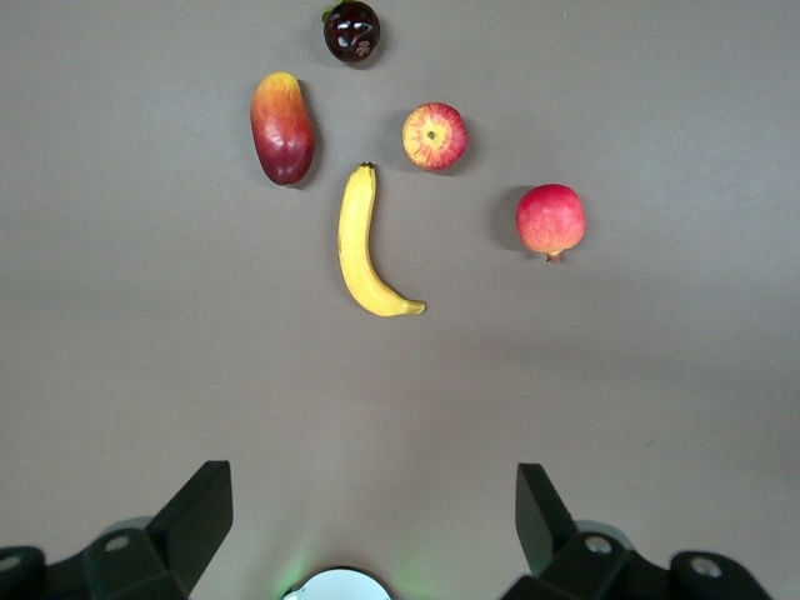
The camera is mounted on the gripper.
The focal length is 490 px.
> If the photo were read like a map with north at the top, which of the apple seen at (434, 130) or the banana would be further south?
the banana
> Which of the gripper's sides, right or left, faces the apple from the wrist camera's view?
right
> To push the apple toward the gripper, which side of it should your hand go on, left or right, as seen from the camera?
right
